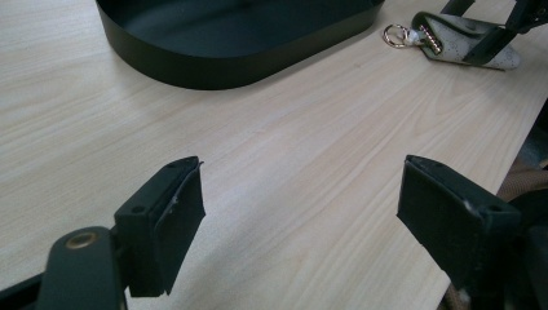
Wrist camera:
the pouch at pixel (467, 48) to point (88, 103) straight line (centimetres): 34
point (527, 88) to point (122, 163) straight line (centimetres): 40
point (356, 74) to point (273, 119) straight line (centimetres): 10
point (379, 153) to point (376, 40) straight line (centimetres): 15
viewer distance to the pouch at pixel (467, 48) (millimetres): 281
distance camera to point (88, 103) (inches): 7
